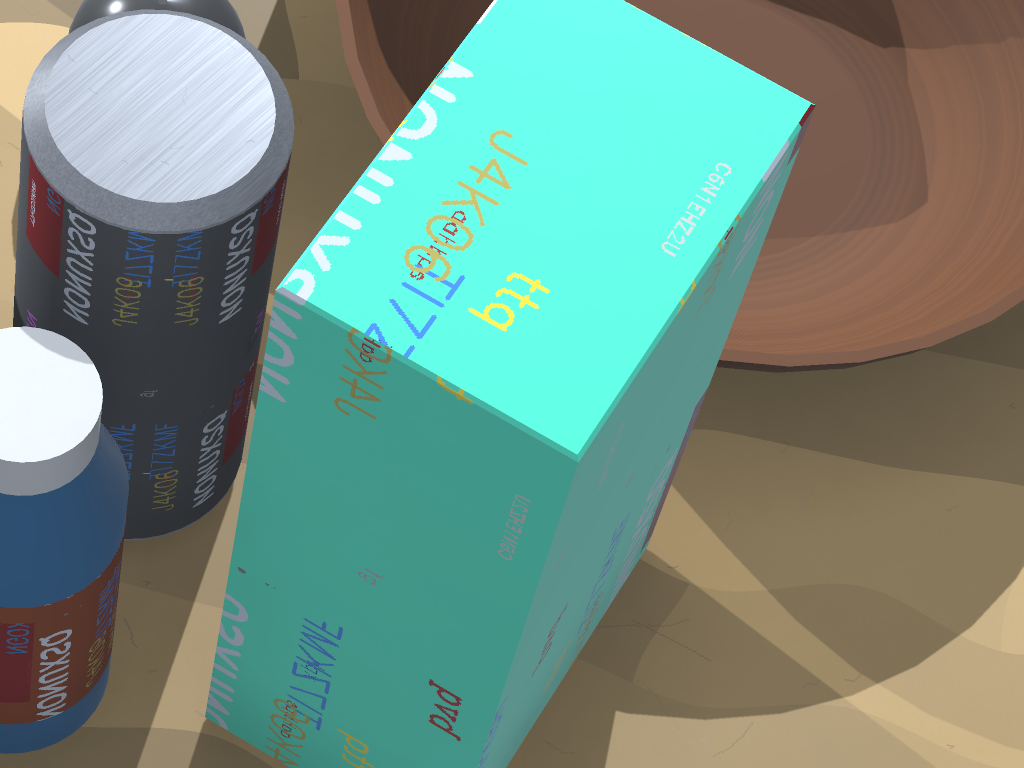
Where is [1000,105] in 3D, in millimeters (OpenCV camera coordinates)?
(121, -69, 852)

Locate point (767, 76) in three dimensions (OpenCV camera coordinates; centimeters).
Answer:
(6.4, -7.7, 86.2)

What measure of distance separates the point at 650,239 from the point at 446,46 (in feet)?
0.752

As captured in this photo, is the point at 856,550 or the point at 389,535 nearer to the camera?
the point at 389,535

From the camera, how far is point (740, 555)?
0.795 metres

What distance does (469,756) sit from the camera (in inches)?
27.64

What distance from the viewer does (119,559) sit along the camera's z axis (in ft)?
2.304

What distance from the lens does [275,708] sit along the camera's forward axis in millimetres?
732

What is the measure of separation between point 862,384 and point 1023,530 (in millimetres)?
52

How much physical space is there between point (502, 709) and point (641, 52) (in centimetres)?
13.8

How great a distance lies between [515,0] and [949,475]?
219mm

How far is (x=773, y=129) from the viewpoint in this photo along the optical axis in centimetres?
63.8

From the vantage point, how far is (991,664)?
790 mm

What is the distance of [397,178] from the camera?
0.620m

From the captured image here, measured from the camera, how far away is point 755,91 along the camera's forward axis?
0.642 meters

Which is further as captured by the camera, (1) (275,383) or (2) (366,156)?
(2) (366,156)

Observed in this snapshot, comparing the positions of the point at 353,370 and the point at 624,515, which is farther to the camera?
the point at 624,515
